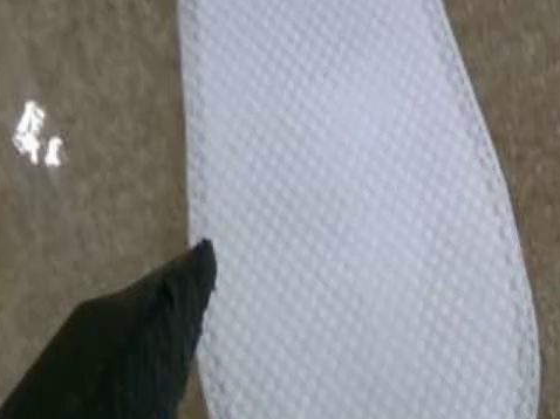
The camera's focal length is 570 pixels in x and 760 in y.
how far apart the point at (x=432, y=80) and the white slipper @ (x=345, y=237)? 0.056 metres
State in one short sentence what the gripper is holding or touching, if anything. The gripper doesn't appear to be holding anything, though its tip overlaps the edge of the white textured item.
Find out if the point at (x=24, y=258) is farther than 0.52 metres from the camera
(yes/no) no
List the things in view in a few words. white textured sole-shaped item, black gripper finger, brown surface
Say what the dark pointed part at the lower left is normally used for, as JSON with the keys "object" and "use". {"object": "gripper finger", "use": "grasping and picking up objects"}
